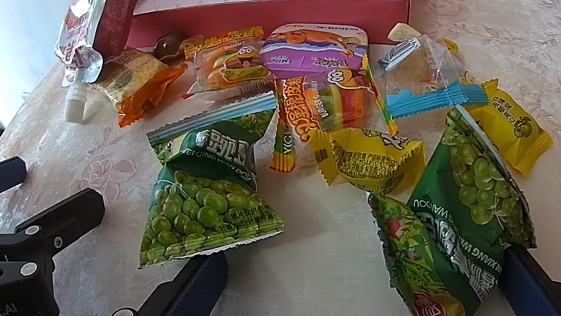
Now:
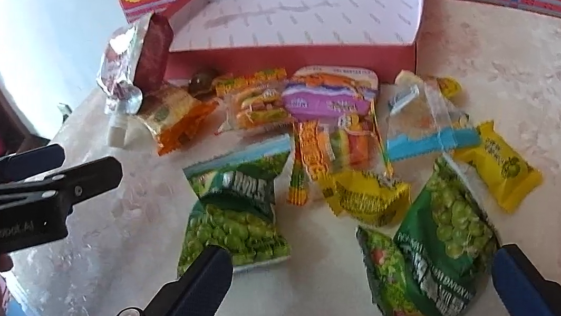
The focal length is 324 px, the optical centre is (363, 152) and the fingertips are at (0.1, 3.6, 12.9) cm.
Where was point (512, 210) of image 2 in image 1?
[526, 173]
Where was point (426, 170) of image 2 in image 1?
[428, 130]
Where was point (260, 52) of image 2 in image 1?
[234, 8]
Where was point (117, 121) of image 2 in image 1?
[76, 93]
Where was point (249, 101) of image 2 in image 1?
[223, 59]
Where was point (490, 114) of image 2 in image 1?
[491, 75]
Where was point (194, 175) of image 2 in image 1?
[160, 142]
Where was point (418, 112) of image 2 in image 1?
[419, 66]
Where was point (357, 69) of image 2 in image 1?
[344, 26]
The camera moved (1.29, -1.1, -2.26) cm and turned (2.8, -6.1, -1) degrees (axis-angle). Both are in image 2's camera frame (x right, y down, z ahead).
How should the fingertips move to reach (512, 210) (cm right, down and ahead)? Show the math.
Same point in image 1: (526, 173)
Lens distortion: large, but it has little effect on this depth
Corrected for the turn = (526, 173) rotated by (-2.8, 6.1, 1) degrees = (572, 194)
Shift in x = 572 - 512 = 60 px
Pixels from centre = 572 - 363 = 209 px
Depth = (focal length * move right - pixels from centre * move ahead) / shift = (324 * 1.29 - 209 * (-2.26)) / 60 = (417.96 - (-472.34)) / 60 = 890.3 / 60 = 14.8 cm
Right of the camera ~ 7.4 cm
Down from the camera ~ 2.9 cm
From the fingertips = (right, down, depth) - fingertips = (7.4, 2.9, 14.8) - (0.1, 3.6, 12.9) = (7.3, -0.7, 1.9) cm
Between the fingers? no
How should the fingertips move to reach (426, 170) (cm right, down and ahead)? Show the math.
Same point in image 1: (428, 130)
Lens distortion: small
Corrected for the turn = (428, 130) rotated by (-2.8, 6.1, 1) degrees = (465, 147)
Shift in x = 465 - 426 = 39 px
Pixels from centre = 465 - 363 = 102 px
Depth = (focal length * move right - pixels from centre * move ahead) / shift = (324 * 1.29 - 102 * (-2.26)) / 39 = (417.96 - (-230.52)) / 39 = 648.48 / 39 = 16.6 cm
Right of the camera = (x - centre x) * depth / focal length = (426 - 363) * 16.6 / 324 = 3.2 cm
Down from the camera = (y - centre y) * depth / focal length = (170 - 152) * 16.6 / 324 = 0.9 cm
From the fingertips = (right, down, depth) - fingertips = (3.2, 0.9, 16.6) - (0.1, 3.6, 12.9) = (3.1, -2.7, 3.7) cm
Between the fingers? no
